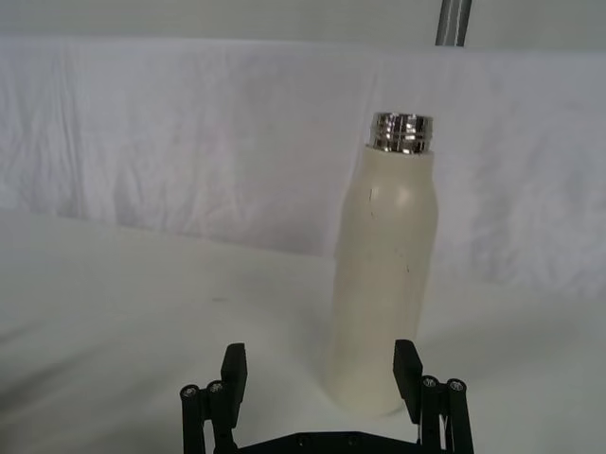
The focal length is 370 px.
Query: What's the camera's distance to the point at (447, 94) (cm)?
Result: 51.4 cm
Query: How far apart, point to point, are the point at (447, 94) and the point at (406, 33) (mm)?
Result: 222 mm
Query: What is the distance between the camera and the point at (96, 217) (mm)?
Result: 724 mm
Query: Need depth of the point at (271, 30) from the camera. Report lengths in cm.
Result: 64.0 cm
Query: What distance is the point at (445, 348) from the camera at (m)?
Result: 0.389 m
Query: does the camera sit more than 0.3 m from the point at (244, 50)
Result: yes
